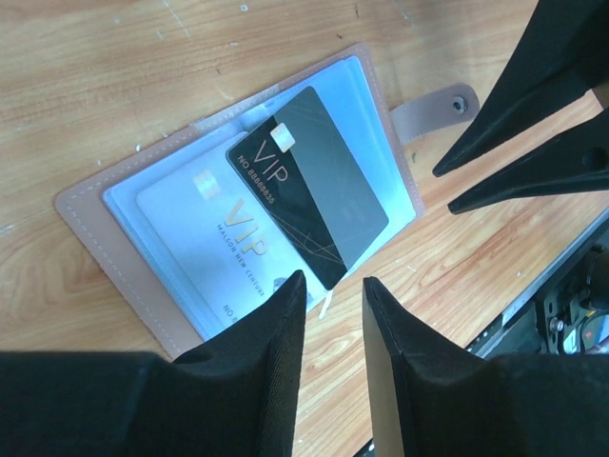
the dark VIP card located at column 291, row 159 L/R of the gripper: left
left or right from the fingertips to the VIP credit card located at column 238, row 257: left
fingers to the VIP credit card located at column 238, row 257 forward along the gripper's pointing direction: 2.3 cm
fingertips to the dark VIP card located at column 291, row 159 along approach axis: 6.3 cm
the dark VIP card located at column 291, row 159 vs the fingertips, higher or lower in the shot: higher
